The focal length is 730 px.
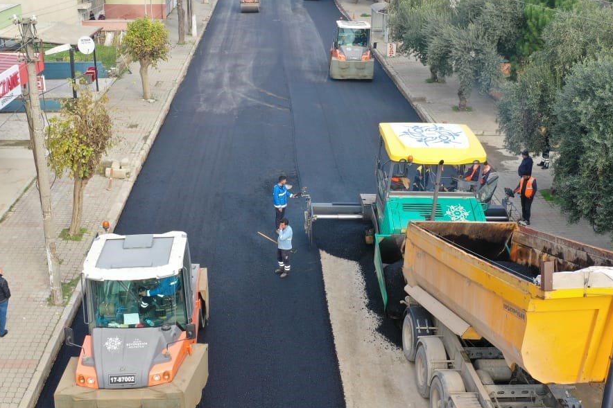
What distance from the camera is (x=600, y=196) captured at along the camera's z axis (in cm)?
1300

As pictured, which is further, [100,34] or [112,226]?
[100,34]

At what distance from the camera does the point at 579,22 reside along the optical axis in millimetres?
17973

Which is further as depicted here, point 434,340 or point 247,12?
point 247,12

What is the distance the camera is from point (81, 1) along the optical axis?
39.4 m

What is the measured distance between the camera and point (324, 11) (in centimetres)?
5081

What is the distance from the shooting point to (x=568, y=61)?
17.3 m

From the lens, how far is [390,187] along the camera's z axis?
46.7 feet

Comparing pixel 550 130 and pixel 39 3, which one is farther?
pixel 39 3

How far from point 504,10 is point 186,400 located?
19890 millimetres

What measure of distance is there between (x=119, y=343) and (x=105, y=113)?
7.80 m

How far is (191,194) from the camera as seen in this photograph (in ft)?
61.8

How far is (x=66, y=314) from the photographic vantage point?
13.0 meters

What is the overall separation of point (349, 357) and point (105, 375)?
4210 mm

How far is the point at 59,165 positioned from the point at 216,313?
16.9 ft

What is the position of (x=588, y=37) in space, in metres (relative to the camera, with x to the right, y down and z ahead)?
(6.88, -4.08, 17.62)

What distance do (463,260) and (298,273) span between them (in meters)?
5.71

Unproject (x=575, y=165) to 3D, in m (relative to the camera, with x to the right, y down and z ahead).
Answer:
(5.06, -0.73, 13.70)

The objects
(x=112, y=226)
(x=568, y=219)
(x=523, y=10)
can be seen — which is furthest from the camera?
(x=523, y=10)

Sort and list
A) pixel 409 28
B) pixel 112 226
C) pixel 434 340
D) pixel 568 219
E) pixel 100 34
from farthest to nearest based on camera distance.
1. pixel 100 34
2. pixel 409 28
3. pixel 112 226
4. pixel 568 219
5. pixel 434 340

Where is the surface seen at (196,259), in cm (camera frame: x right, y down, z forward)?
(-231, 116, 1533)

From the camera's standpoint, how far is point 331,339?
12.6 m

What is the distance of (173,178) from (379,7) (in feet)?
99.6
